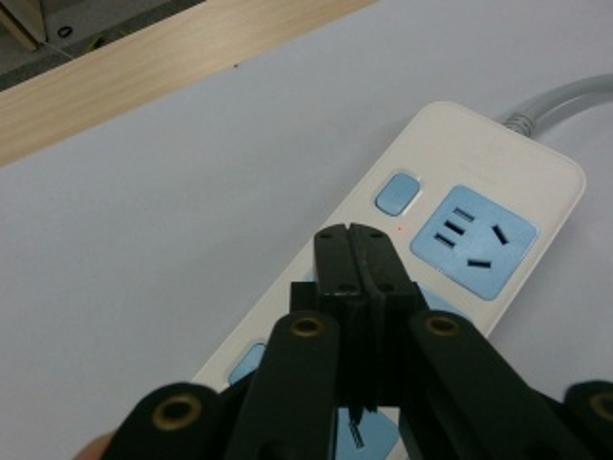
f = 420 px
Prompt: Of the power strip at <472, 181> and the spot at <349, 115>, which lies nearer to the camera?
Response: the power strip at <472, 181>

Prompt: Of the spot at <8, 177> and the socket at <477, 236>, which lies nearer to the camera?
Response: the socket at <477, 236>

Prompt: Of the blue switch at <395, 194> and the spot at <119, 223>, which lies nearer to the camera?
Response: the blue switch at <395, 194>

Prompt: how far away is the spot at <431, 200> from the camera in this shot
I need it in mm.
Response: about 157 mm

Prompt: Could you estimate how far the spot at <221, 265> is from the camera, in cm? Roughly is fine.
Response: about 19 cm

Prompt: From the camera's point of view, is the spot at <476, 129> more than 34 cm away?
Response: nope

